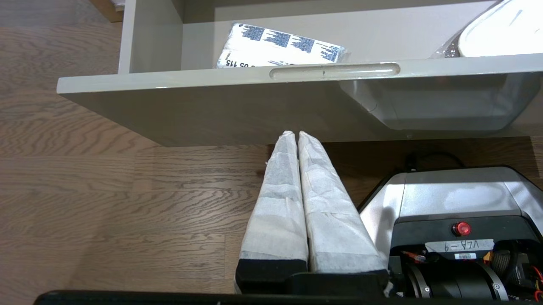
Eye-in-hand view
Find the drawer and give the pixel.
211,105
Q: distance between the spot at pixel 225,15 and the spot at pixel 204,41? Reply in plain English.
It comes to 6.8 centimetres.
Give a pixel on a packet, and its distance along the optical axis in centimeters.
280,45, 47.3 centimetres
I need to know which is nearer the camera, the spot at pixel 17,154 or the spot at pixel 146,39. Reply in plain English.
The spot at pixel 146,39 is in front.
